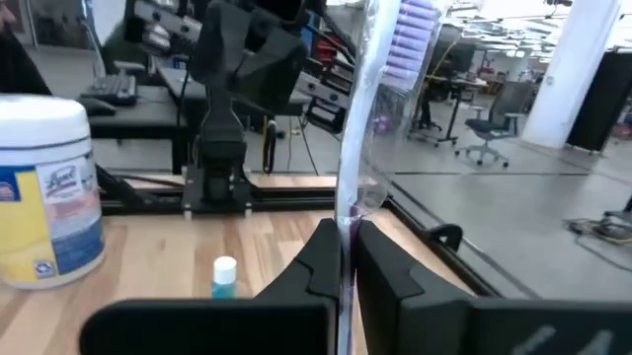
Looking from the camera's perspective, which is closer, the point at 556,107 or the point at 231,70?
the point at 231,70

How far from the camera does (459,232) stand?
23.58 inches

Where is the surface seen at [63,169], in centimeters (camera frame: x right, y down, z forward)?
(-27.8, -1.0, 34.8)

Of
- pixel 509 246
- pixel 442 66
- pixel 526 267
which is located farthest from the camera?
pixel 442 66

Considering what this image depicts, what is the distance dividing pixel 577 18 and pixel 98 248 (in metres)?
6.770

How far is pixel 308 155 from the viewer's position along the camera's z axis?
3726 mm

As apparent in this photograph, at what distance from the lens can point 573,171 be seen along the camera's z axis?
4.746 metres

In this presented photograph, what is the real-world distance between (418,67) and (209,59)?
179 millimetres

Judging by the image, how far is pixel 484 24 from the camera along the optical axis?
5.175m

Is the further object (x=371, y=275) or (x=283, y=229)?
(x=283, y=229)

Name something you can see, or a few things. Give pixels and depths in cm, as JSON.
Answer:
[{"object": "wrapped toothbrush", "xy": [380, 99], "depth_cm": 9.3}]

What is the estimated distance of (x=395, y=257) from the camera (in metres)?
0.076

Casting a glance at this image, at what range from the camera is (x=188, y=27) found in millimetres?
232

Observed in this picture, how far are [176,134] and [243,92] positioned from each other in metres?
0.811

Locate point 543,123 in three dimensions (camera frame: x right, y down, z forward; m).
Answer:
(3.984, -0.958, 5.509)

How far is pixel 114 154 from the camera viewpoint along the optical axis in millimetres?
2873

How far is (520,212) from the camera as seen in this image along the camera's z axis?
122.33 inches

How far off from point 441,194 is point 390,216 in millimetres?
2839
